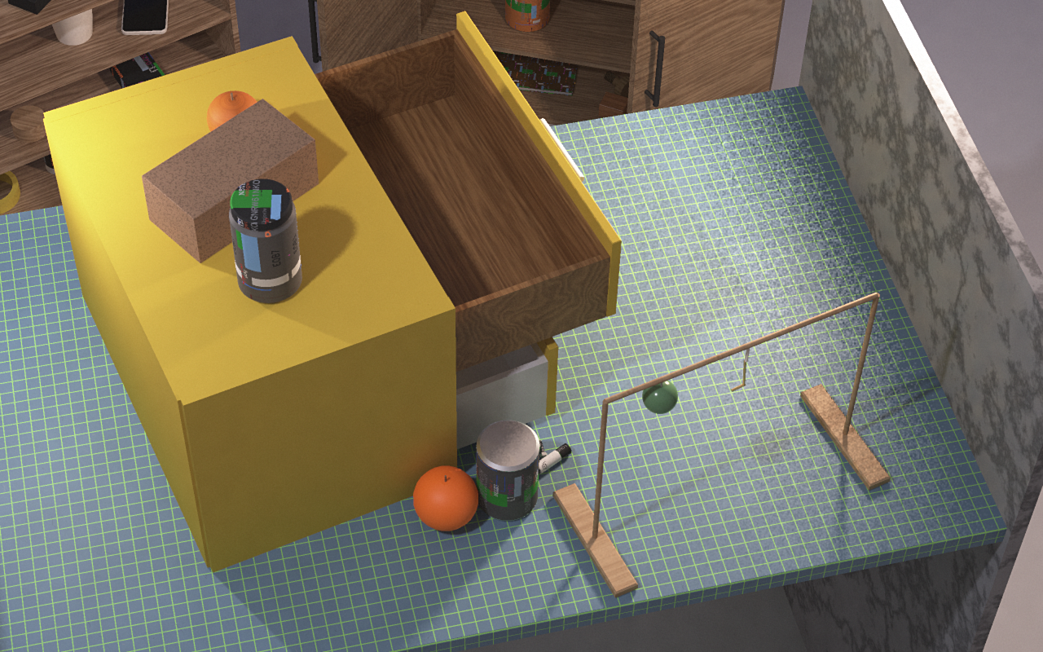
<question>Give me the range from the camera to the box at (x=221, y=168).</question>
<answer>2.34 meters</answer>
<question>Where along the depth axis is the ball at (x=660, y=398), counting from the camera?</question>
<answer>2.32 meters</answer>
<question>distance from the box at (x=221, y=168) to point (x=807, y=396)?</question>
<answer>0.80 meters</answer>
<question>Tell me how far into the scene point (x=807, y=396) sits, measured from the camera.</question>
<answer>2.64 meters</answer>
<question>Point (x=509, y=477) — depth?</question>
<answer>2.45 meters</answer>
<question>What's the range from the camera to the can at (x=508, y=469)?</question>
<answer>2.44 meters</answer>
